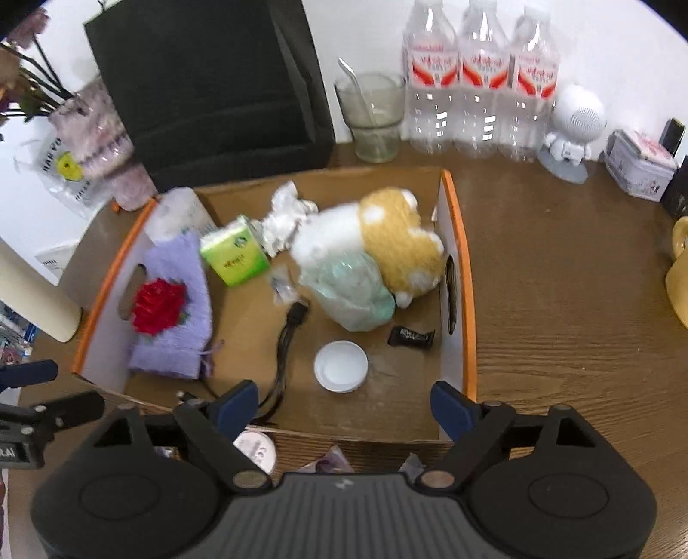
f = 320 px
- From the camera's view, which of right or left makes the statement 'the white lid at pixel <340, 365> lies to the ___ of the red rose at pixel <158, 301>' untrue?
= left
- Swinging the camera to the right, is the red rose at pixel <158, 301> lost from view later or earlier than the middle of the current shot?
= earlier
